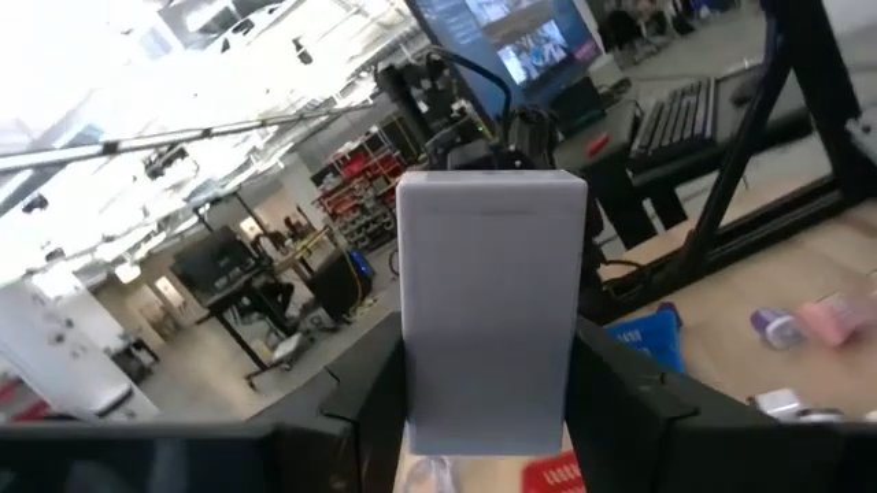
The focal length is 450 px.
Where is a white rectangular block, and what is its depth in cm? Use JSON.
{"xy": [491, 223], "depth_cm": 8.1}
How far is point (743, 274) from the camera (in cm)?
55.7
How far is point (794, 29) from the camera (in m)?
0.494
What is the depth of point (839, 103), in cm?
51.4
